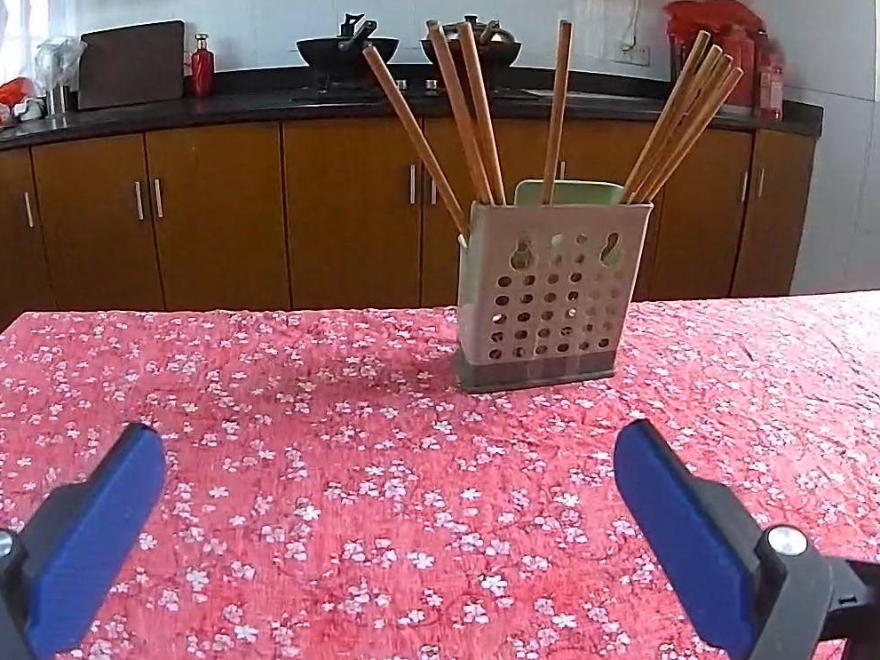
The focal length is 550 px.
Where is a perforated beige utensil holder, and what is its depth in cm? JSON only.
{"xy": [543, 277], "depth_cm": 36.5}
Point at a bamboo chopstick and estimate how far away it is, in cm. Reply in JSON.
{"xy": [391, 89], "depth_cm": 28.9}
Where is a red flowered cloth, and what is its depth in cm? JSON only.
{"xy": [391, 601], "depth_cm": 22.5}
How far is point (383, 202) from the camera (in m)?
1.492
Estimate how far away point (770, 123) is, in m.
1.537
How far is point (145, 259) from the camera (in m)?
1.459
